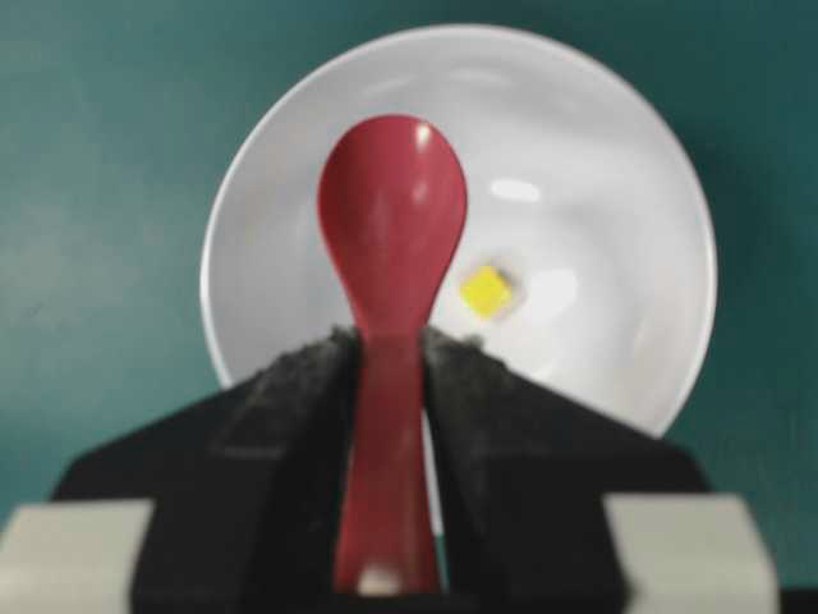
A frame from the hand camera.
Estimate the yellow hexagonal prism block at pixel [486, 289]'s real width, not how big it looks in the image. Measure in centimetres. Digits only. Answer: 1.8
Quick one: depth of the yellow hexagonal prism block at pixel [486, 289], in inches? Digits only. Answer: 11.6
